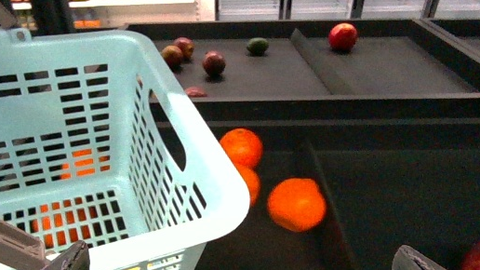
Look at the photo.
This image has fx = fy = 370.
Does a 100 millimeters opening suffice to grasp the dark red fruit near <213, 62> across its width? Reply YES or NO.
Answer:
YES
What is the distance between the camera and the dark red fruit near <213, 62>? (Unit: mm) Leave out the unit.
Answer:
977
